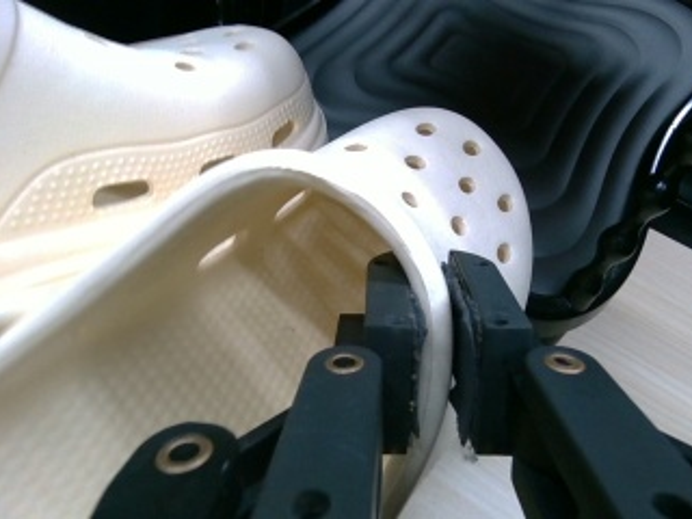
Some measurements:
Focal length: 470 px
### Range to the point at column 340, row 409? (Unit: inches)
About 2.4 in.

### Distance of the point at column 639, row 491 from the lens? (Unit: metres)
About 0.044 m.

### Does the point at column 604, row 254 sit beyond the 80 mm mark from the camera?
Yes.

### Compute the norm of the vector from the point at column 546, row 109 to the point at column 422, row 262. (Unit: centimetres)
About 26.5 cm.

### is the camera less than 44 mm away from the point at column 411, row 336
No.

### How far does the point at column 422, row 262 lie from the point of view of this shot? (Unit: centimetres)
About 8.9 cm.

